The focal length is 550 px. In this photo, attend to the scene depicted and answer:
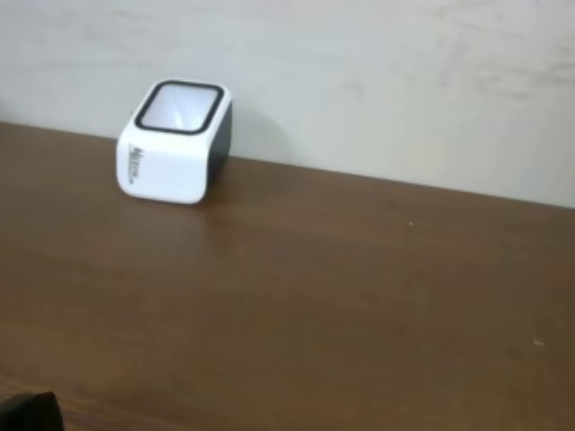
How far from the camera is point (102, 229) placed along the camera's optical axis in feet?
1.627

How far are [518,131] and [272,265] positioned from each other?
308 mm

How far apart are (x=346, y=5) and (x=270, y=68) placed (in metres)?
0.106

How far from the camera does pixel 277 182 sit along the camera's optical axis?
1.985 feet

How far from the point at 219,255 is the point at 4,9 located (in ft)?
1.403

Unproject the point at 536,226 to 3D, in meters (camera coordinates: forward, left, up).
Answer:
(0.547, -0.255, -0.011)

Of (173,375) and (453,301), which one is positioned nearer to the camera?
(173,375)

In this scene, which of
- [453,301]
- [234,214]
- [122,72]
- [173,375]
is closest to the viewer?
[173,375]

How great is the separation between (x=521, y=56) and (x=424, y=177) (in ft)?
0.527

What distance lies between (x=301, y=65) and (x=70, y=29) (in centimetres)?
27.3

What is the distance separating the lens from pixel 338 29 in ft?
1.871

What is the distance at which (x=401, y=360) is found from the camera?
1.187 feet

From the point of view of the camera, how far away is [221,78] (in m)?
0.627

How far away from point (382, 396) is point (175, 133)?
0.322m

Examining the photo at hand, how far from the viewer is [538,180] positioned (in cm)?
58.6

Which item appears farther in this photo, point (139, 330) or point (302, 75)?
point (302, 75)

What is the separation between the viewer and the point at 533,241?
1.696 ft

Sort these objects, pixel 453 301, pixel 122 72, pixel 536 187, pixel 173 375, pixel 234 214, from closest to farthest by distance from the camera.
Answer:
pixel 173 375 < pixel 453 301 < pixel 234 214 < pixel 536 187 < pixel 122 72

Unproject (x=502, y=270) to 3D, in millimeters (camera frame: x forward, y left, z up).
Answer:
(467, -188, -48)

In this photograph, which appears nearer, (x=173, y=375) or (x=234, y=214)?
(x=173, y=375)

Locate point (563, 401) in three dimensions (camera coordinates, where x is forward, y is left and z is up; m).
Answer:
(0.334, -0.175, -0.118)

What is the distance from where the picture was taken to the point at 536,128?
56.2 cm

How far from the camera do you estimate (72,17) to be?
2.104 feet
